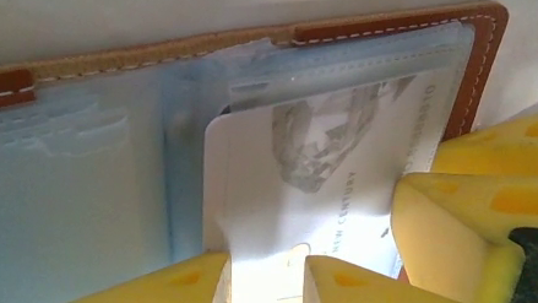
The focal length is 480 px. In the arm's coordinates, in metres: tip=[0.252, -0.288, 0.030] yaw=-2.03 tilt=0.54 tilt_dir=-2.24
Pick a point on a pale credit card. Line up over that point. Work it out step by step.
Pale credit card: pixel (308, 171)
Going straight down, the gripper lands at: (255, 260)
Error right in the image ~ 0.012 m
Error up in the image ~ 0.019 m
Image right, in the arm's axes = (cos(yaw), sin(yaw)) = (cos(-2.03), sin(-2.03)) = (-0.443, -0.896)
Image up, in the arm's axes = (-sin(yaw), cos(yaw)) = (0.896, -0.443)
Move = error right * image right + error up * image up = 0.012 * (-0.443, -0.896) + 0.019 * (0.896, -0.443) = (0.012, -0.019) m
Target = tip + move = (0.252, -0.288) + (0.012, -0.019) = (0.264, -0.307) m
Length of the move = sqrt(0.012**2 + (-0.019)**2) = 0.022 m
Lined up to begin with (within 0.02 m)? 0.022 >= 0.02, so no
